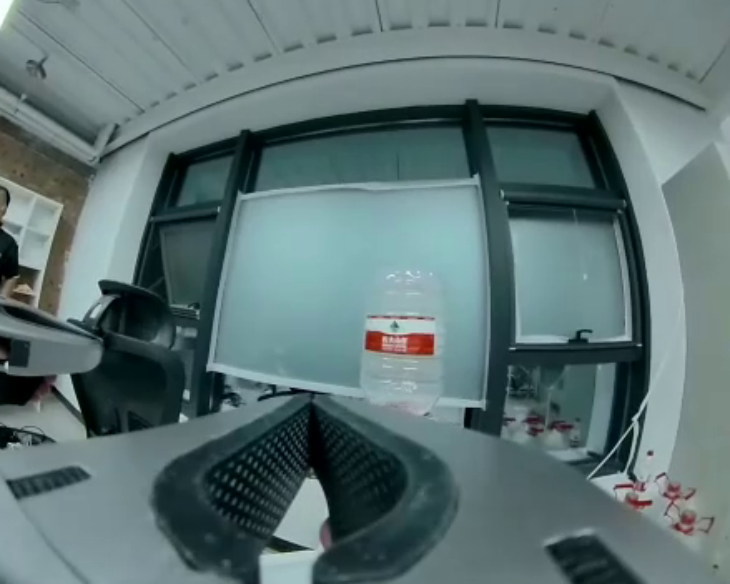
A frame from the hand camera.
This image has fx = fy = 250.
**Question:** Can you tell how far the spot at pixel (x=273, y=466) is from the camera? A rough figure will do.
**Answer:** 8 centimeters.

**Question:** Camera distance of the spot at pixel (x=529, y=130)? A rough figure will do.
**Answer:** 139 centimeters.

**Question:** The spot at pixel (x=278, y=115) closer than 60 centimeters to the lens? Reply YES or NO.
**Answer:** NO.

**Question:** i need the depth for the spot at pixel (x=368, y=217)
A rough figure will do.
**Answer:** 141 centimeters.

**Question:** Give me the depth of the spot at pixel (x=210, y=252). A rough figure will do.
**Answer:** 143 centimeters.

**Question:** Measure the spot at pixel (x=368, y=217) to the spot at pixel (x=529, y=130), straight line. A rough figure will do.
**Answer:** 128 centimeters.

